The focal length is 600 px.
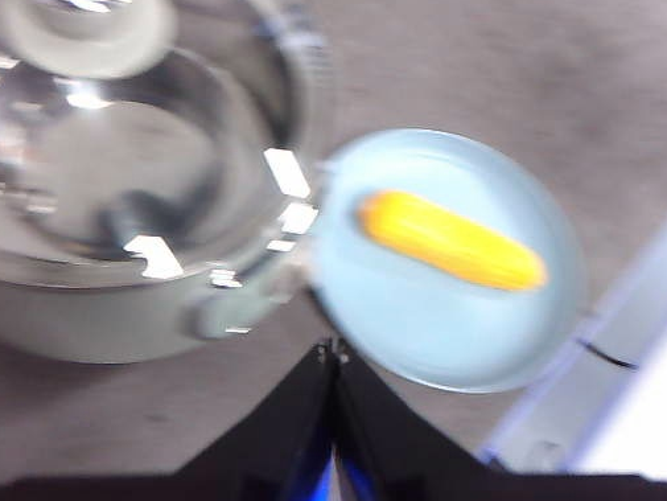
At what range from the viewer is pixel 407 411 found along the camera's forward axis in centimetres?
9.7

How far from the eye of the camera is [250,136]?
0.401 m

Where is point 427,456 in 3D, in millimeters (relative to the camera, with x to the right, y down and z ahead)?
(13, 28, 83)

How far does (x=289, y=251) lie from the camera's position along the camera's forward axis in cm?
32.1

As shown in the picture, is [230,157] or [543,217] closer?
[230,157]

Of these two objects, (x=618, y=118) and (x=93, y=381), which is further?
(x=618, y=118)

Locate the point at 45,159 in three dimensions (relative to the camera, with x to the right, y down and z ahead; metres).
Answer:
(-0.171, -0.054, 0.357)

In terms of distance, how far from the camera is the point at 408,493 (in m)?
0.063

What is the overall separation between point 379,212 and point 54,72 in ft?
0.746

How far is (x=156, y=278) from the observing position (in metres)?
0.266

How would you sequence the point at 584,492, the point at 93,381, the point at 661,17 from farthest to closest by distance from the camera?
the point at 661,17
the point at 93,381
the point at 584,492

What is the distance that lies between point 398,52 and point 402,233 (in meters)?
0.194

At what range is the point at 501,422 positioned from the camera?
0.409 metres

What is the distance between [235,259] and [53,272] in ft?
0.261

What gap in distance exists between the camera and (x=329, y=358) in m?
0.118

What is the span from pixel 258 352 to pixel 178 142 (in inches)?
5.82

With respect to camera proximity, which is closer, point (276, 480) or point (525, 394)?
point (276, 480)

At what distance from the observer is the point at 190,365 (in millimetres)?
385

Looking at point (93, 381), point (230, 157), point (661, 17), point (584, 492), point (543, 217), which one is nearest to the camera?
point (584, 492)

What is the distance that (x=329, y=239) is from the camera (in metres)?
0.429

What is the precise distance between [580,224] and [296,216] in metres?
0.284

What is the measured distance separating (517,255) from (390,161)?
118mm

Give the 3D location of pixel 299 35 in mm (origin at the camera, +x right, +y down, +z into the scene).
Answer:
(-20, -124, 343)
